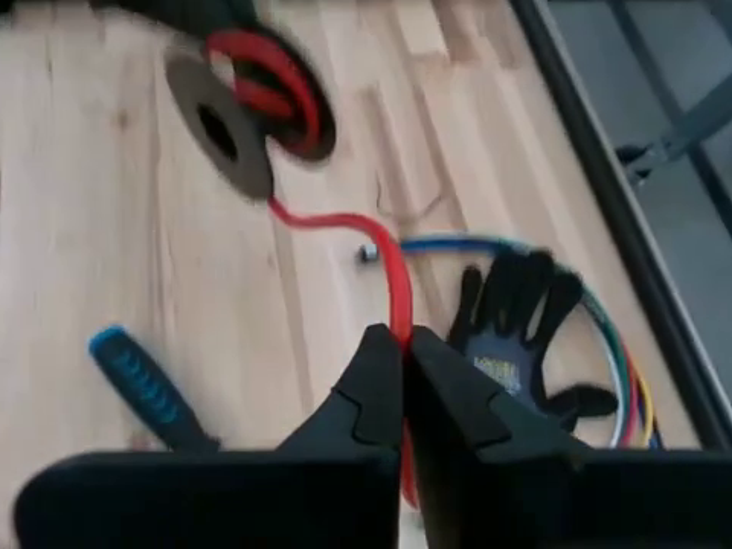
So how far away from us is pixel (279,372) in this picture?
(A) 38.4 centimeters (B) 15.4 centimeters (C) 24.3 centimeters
(A) 38.4 centimeters
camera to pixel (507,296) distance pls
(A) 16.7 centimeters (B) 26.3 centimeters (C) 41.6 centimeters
(C) 41.6 centimeters
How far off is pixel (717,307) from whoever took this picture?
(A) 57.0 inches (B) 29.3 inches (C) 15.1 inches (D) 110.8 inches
(A) 57.0 inches
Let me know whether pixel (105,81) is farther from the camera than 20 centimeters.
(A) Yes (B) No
(A) Yes
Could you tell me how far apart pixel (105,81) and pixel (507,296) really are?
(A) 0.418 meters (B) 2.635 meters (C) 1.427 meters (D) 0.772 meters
(A) 0.418 meters
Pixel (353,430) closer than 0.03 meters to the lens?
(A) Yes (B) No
(B) No
